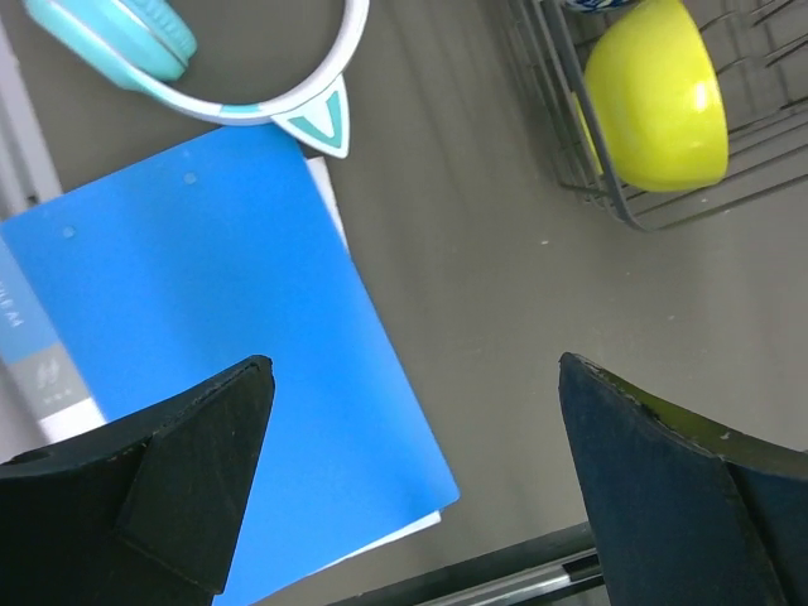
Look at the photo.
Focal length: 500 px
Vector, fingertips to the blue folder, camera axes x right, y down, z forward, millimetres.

[-146, -49, 185]

